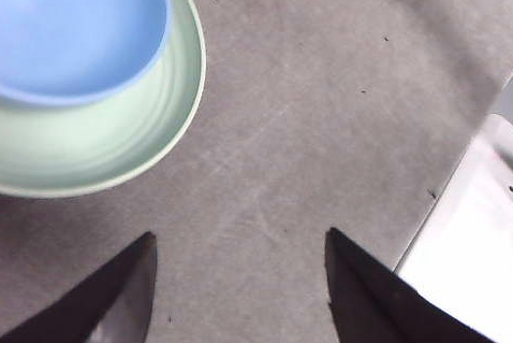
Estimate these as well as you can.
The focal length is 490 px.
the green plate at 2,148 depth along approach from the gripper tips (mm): 139
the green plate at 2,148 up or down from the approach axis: down
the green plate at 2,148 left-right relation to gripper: left
